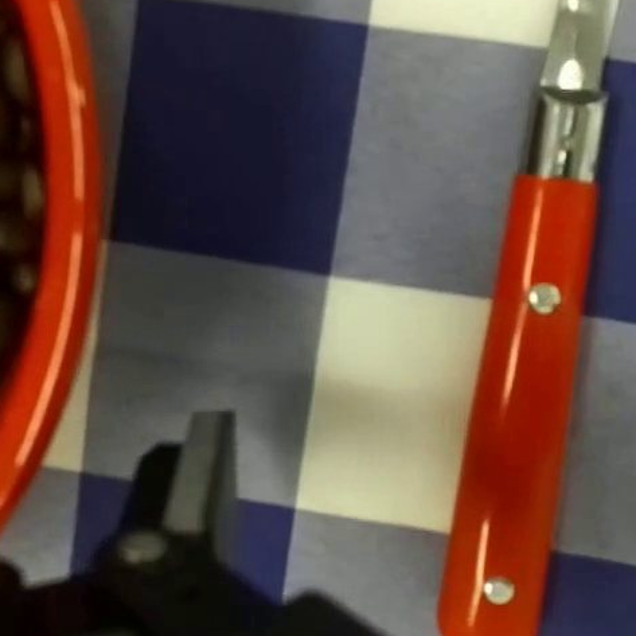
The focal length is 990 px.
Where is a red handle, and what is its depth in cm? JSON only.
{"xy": [526, 381], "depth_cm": 16.3}
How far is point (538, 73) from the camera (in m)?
0.167
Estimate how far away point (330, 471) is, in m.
0.180
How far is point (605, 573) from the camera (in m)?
0.179
